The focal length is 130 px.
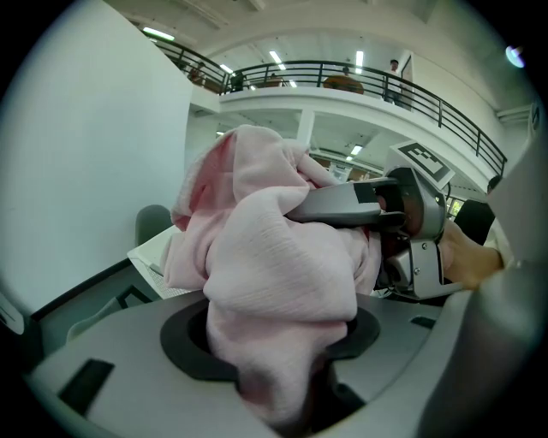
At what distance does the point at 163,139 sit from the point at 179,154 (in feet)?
0.887

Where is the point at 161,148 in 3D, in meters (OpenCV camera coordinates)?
(-1.229, -0.787, 1.045)

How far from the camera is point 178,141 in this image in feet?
3.918

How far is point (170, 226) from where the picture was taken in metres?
0.896

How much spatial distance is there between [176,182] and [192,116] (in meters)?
4.029

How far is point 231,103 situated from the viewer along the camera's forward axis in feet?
8.573

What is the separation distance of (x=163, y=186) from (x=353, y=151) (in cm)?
520.9

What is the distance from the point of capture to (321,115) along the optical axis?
215.9 centimetres

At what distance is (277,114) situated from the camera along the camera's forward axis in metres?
3.362

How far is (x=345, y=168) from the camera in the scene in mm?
2258

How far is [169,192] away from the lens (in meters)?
1.318

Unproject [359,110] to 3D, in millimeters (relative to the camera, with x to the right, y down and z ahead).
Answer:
(1570, -2020, 1703)

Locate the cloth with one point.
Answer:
[275,265]

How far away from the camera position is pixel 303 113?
214.4cm
